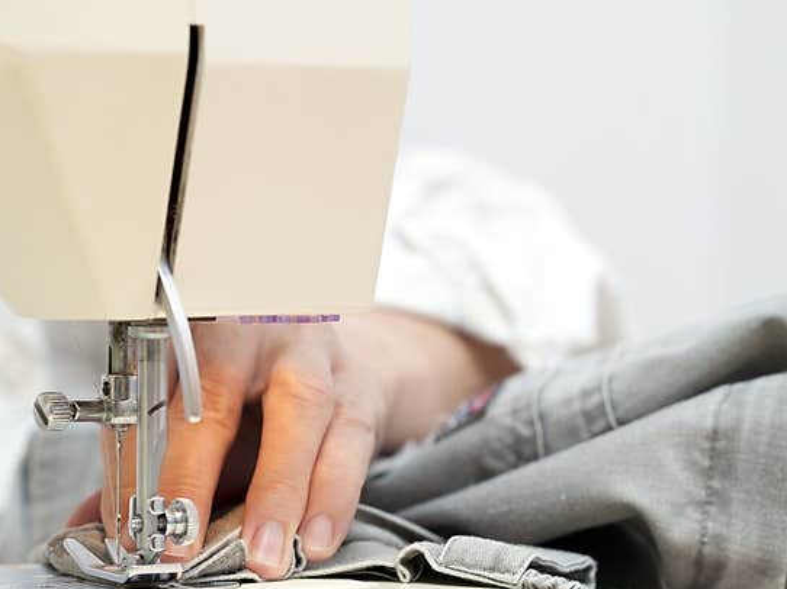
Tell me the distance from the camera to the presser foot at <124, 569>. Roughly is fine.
About 0.52 m.

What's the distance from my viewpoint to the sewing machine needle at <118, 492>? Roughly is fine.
About 0.52 m.

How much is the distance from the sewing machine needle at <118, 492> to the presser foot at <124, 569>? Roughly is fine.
About 0.02 m.

